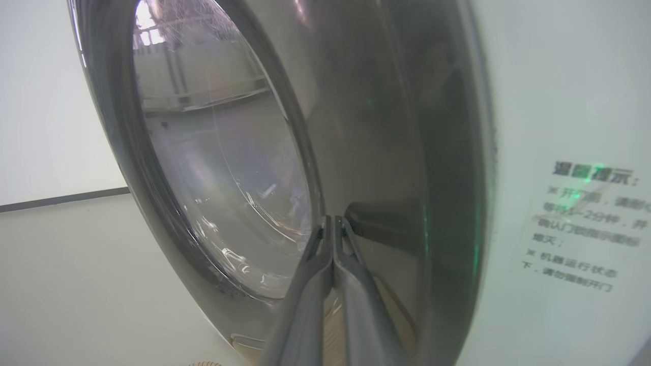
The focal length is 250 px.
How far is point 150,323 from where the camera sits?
0.66 m

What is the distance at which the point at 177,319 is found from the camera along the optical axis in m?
0.68

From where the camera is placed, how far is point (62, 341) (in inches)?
24.25

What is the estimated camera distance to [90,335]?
2.050ft

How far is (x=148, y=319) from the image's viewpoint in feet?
2.16

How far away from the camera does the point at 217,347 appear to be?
1.977 feet

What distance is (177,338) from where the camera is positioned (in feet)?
2.06
